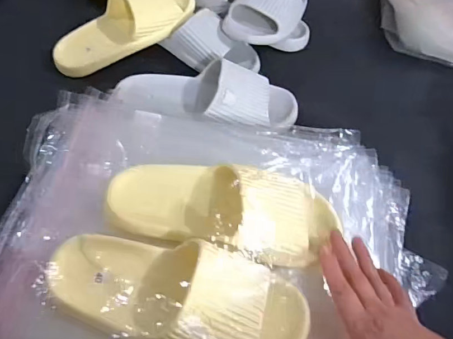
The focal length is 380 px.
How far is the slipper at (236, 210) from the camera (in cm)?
41.1
